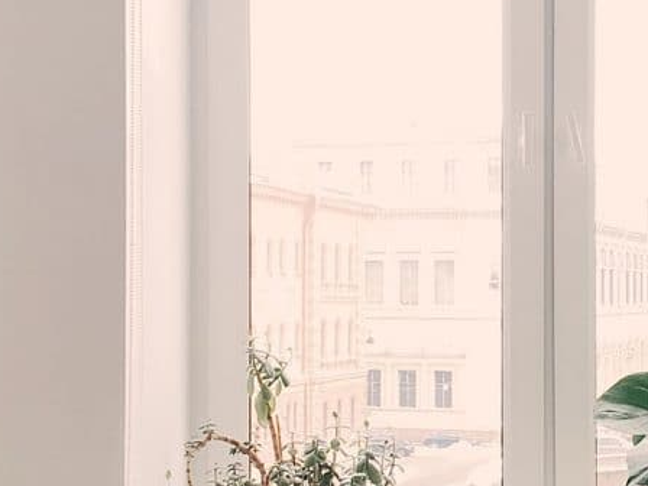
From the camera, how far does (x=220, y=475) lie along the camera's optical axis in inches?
88.0

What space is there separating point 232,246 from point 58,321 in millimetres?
525

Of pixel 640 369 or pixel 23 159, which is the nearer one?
pixel 23 159

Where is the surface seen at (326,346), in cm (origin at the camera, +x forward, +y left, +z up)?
(232, 0, -18)

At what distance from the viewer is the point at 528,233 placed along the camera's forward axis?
7.45 feet

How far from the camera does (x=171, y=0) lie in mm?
2202

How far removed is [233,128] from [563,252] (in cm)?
63

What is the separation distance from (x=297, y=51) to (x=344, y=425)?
0.68m

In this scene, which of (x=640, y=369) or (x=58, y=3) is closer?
(x=58, y=3)

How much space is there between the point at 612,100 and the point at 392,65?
15.6 inches

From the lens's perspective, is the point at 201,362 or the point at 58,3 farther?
the point at 201,362

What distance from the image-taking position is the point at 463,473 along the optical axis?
2.29 metres

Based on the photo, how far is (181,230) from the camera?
7.42ft

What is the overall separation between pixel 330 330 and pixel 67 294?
0.60m

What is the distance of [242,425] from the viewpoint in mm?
2293

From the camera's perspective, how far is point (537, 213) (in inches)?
89.5

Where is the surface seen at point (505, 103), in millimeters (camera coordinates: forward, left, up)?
(2296, -323, 248)

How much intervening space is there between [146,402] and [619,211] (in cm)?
89

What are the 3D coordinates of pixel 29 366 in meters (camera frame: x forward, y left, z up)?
(1.86, 0.41, -0.17)

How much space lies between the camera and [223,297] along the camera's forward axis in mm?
2317

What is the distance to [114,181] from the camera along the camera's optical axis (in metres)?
1.85
